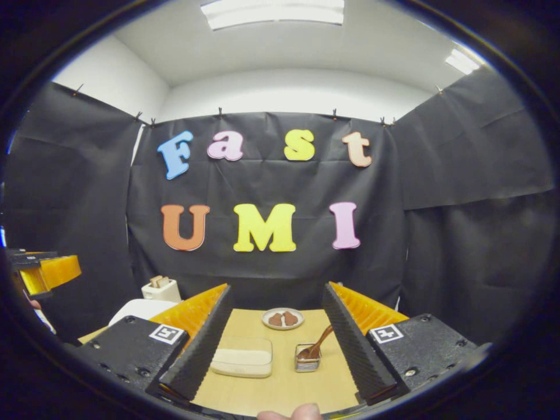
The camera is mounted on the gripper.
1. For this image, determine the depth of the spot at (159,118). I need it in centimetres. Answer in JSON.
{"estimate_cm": 116.4}
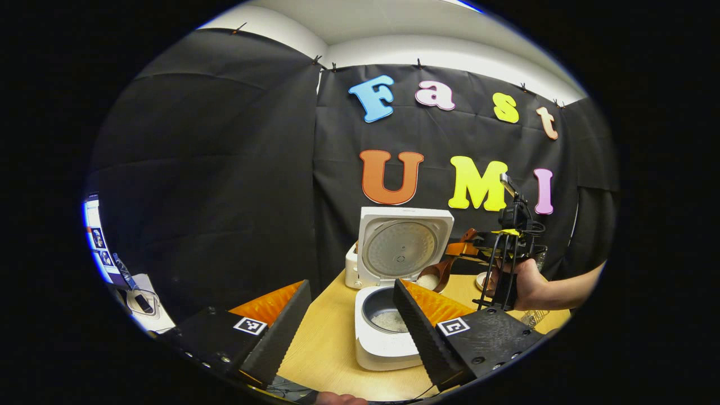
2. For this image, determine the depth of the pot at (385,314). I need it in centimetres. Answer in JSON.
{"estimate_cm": 43.7}
